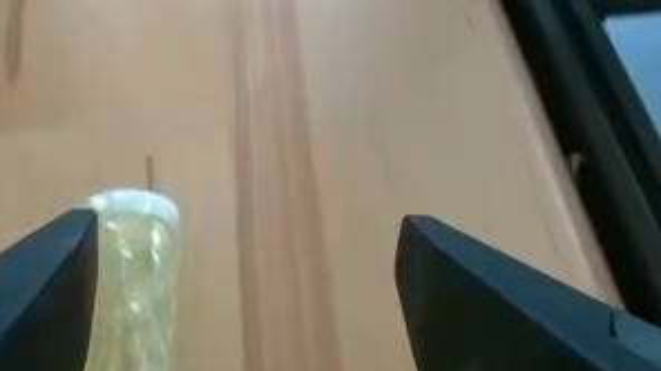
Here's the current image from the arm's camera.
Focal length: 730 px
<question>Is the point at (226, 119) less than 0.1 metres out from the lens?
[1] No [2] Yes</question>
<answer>[1]</answer>
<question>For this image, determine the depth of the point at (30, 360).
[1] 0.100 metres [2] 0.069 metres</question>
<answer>[2]</answer>
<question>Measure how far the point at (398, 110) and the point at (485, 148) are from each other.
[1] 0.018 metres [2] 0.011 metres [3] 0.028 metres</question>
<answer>[3]</answer>
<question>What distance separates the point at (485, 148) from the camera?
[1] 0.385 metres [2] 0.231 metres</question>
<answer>[2]</answer>
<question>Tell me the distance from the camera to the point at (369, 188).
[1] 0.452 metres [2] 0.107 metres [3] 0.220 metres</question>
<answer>[3]</answer>
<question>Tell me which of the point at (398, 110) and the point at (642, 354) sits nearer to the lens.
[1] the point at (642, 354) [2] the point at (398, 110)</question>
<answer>[1]</answer>
